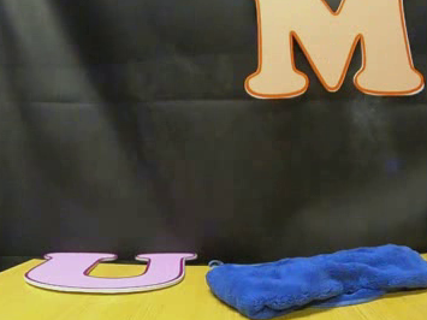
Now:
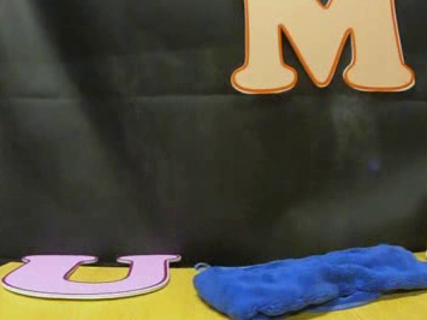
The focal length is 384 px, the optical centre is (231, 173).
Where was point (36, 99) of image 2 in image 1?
[58, 104]
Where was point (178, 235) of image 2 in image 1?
[196, 234]
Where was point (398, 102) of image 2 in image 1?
[410, 106]
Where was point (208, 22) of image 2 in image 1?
[223, 29]
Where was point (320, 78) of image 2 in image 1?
[331, 83]
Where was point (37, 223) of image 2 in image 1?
[60, 222]
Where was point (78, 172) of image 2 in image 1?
[99, 174]
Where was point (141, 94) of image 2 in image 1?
[159, 99]
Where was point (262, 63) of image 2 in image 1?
[275, 68]
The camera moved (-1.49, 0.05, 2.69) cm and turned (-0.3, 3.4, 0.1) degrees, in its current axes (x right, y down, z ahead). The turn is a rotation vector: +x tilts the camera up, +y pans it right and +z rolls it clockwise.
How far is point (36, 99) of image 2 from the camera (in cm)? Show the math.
Same point in image 1: (58, 104)
Lens distortion: too large to triangulate
Depth by eye ≈ 64.9 cm
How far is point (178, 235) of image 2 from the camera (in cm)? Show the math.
Same point in image 1: (196, 234)
Lens distortion: too large to triangulate
Depth by eye ≈ 71.5 cm
